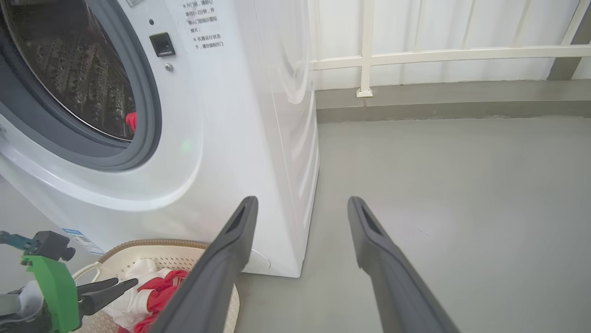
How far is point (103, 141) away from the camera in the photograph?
40.6cm

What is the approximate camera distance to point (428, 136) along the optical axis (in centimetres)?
78.4

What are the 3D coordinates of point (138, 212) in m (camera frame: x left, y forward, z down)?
(0.266, 0.391, 0.085)

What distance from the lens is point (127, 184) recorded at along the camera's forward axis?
38.1 cm

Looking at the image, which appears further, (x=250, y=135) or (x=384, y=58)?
(x=384, y=58)

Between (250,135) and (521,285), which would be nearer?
(250,135)

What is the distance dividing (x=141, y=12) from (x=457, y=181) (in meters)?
0.739

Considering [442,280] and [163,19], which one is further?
[442,280]

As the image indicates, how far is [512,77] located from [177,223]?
1329 mm

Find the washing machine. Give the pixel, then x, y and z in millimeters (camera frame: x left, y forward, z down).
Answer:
(221,116), at (73, 241, -50)

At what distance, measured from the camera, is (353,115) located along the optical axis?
0.911 meters

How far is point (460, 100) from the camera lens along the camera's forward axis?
83.8cm

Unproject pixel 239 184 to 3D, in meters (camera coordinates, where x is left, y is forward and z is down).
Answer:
(0.067, 0.297, 0.027)

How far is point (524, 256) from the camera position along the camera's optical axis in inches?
16.25

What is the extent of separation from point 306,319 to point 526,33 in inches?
47.92

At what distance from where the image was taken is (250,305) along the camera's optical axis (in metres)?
0.425

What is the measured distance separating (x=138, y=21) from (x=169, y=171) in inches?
7.70

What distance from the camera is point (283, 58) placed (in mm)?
302
